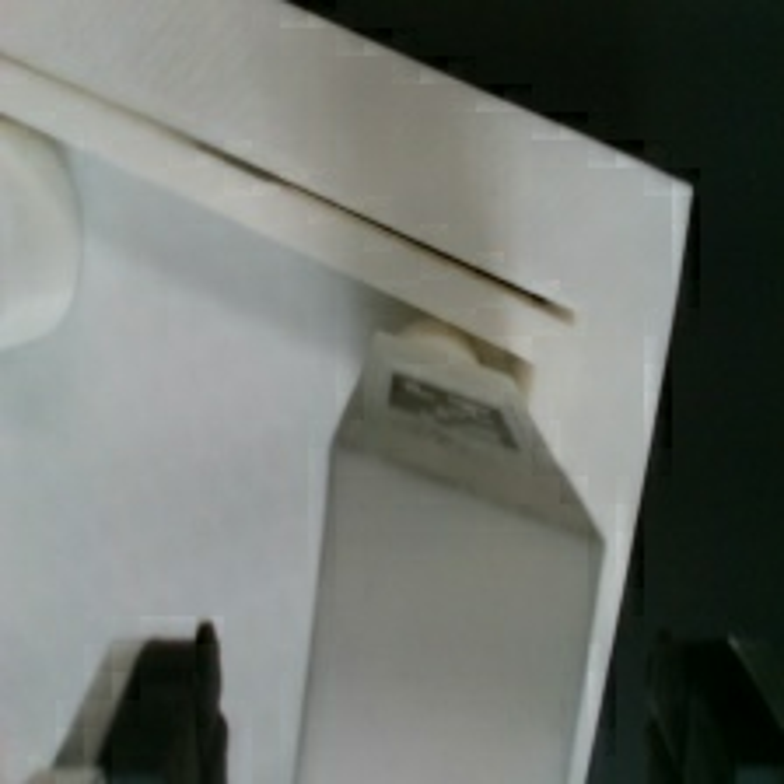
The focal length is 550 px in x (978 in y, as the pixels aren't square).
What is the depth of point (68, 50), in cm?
12.1
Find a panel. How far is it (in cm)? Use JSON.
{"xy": [211, 421], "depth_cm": 15.4}
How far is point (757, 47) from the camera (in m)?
0.140
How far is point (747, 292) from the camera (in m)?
0.146
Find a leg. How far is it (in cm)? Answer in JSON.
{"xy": [456, 526], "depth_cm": 6.1}
